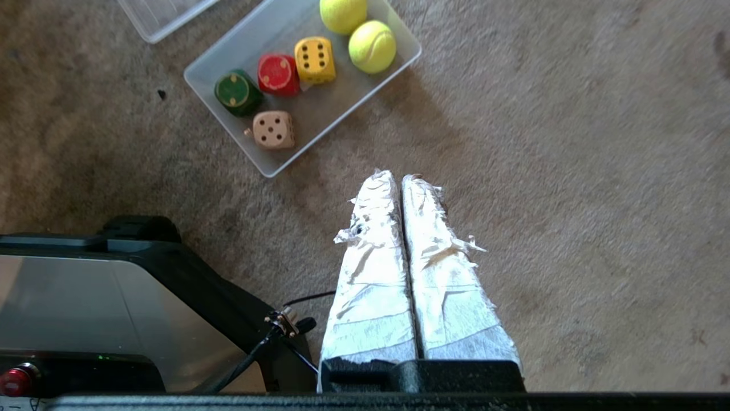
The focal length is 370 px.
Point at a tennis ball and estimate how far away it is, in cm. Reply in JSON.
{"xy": [373, 39], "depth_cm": 47.6}
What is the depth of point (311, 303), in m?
0.580
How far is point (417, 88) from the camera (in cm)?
54.3
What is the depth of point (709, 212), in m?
0.563
